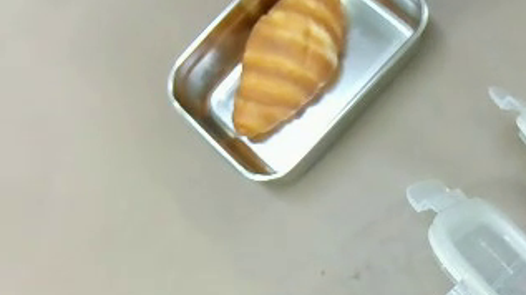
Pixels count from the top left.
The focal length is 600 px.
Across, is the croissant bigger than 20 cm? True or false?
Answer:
false
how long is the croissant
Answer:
11.5 cm
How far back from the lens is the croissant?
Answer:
44.0 cm
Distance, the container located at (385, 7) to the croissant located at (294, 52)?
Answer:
9.0 cm
